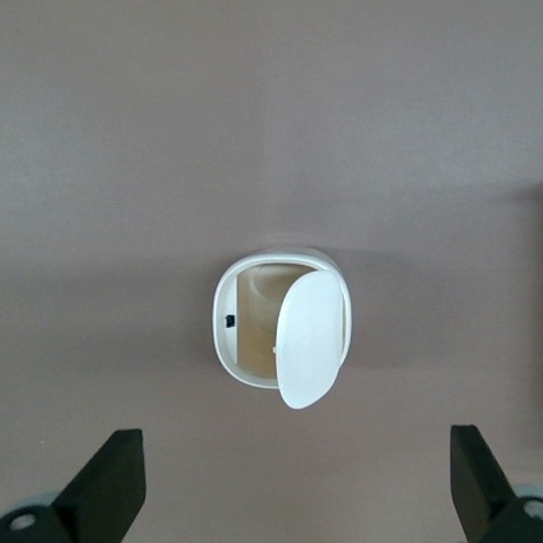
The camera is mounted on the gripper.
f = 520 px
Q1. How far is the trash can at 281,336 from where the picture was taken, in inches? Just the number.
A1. 16.7

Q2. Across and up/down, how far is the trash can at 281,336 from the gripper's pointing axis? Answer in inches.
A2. 1.4 to the left, 2.2 down

